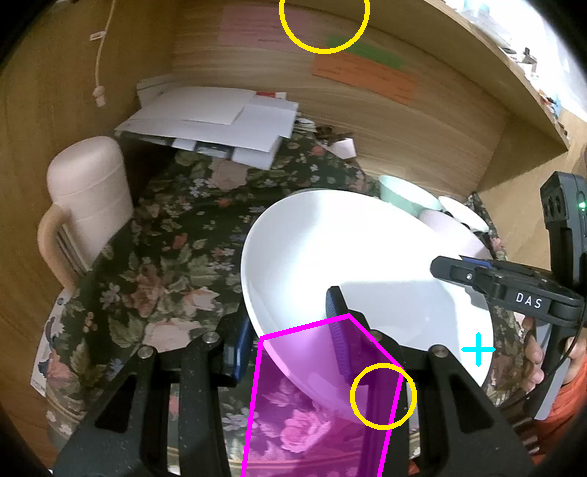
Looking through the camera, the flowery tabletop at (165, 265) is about 220 mm away.
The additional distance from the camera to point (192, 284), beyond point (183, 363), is 147 mm.
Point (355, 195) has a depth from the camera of 189 mm.
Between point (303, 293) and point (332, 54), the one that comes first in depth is point (303, 293).
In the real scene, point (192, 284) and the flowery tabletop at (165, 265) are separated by 47 mm, point to point.
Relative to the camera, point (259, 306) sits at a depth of 101 mm.
